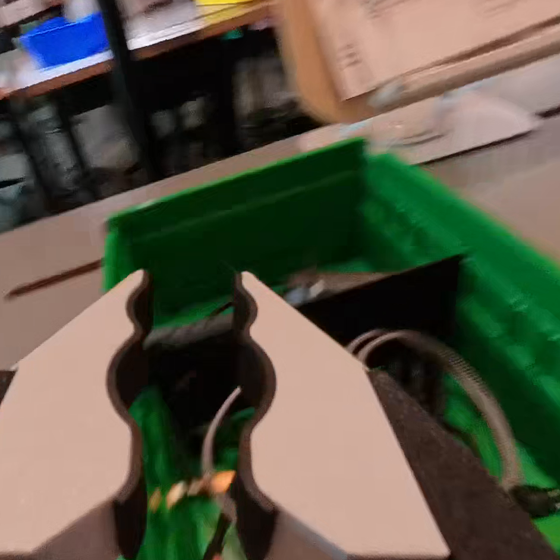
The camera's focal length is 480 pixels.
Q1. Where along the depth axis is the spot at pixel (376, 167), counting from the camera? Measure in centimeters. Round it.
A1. Maybe 39cm.

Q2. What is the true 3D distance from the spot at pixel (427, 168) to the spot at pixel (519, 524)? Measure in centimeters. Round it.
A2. It's about 53cm.

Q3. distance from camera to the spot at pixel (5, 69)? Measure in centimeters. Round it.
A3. 164cm, roughly.

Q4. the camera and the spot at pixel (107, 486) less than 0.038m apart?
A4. No.

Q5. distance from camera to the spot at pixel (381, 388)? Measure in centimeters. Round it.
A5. 10cm from the camera.

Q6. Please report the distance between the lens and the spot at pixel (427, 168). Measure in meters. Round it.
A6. It's roughly 0.56m from the lens.

